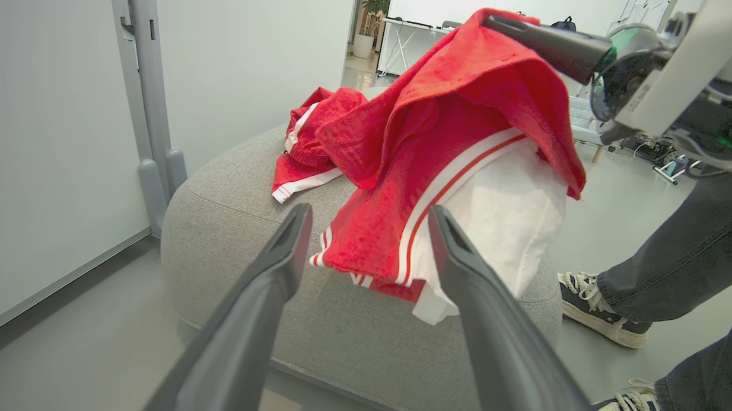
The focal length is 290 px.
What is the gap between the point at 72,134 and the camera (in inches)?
16.94

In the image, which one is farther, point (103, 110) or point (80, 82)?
point (103, 110)

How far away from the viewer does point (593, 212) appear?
1.475 meters

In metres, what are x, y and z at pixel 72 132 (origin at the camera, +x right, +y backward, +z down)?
(-0.468, -0.430, -0.115)

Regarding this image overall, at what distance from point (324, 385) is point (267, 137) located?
0.408 m

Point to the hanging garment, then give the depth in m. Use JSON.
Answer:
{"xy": [455, 112], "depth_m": 0.203}

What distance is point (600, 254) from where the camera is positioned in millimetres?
1143

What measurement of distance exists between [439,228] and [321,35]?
1187mm

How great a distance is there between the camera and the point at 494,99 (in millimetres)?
189

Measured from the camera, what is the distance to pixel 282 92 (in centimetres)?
96.5

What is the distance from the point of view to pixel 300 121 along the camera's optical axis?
0.353 meters

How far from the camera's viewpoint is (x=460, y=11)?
3352 mm

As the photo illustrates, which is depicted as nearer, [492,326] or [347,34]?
[492,326]

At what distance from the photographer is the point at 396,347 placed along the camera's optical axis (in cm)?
33.6

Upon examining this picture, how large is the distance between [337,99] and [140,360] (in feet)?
1.769

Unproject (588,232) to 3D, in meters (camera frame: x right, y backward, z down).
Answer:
(1.006, -1.295, 0.122)

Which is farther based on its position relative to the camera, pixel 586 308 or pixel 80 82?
pixel 586 308

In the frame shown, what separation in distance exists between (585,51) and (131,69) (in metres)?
0.659
